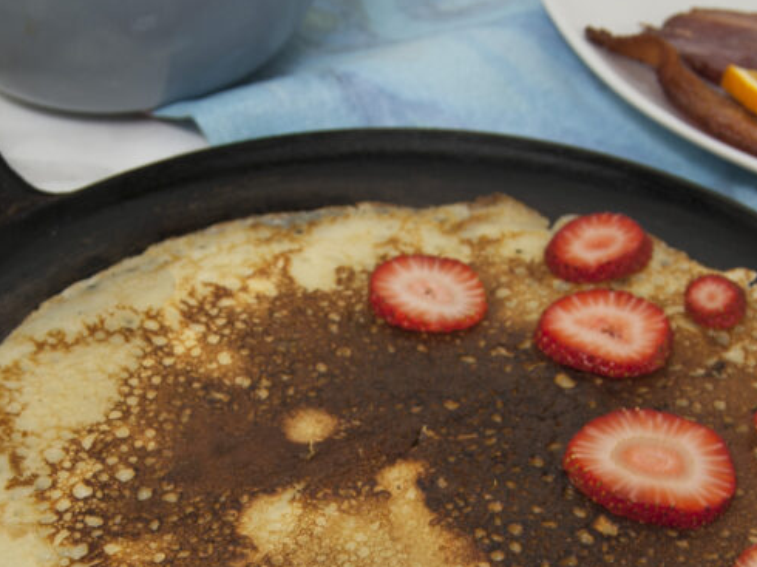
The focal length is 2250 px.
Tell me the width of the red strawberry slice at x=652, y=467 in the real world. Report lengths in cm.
It measures about 2.5 centimetres.
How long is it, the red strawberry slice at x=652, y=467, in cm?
Around 3.8 centimetres long.
